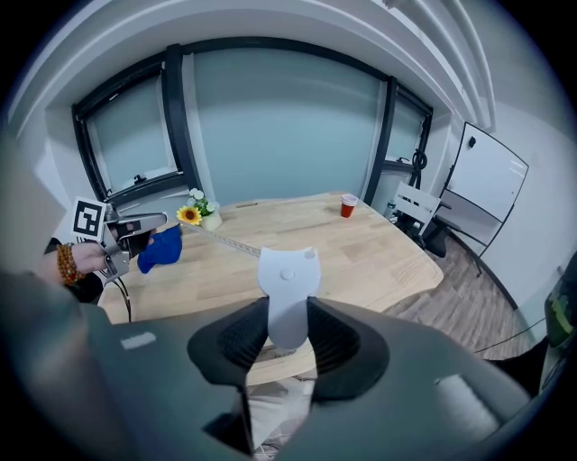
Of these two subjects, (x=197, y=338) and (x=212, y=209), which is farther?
(x=212, y=209)

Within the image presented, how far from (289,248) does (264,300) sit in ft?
1.255

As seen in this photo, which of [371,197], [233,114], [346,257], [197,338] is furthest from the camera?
[371,197]

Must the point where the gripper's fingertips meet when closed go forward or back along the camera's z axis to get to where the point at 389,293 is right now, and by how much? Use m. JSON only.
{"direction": "forward", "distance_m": 0.223}

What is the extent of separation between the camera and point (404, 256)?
43.7 centimetres

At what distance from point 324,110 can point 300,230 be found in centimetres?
98.6

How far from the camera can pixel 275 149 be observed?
931 mm

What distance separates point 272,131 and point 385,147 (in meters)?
1.092

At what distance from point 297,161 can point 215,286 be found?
3.420 feet

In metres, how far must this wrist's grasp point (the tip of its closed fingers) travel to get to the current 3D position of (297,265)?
0.031

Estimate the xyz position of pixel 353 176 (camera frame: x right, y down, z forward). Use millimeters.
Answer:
(692, -568, 1277)

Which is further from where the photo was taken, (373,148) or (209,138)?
(373,148)

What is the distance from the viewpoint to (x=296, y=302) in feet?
0.346

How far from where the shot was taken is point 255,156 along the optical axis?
92.2 centimetres

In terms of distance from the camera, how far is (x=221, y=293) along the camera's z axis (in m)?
0.344

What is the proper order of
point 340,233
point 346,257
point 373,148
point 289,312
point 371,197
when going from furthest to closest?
point 371,197, point 373,148, point 340,233, point 346,257, point 289,312

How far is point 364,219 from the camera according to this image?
632mm

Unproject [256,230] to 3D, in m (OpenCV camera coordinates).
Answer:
(-0.131, -0.005, 0.567)

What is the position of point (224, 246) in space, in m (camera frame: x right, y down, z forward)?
(-0.242, 0.057, 0.490)

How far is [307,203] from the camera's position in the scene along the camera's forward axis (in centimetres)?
74.7

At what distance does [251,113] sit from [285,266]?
105.0 cm

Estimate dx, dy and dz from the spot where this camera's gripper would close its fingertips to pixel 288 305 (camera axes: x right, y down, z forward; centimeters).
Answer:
(0.8, 0.9, -0.1)

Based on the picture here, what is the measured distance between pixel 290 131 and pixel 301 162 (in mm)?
265

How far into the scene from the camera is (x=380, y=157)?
1108 millimetres

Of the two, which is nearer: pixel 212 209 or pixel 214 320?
pixel 214 320

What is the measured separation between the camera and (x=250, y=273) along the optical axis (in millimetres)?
401

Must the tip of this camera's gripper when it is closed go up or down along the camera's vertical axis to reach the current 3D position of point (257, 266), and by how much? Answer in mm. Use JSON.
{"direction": "down", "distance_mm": 61}
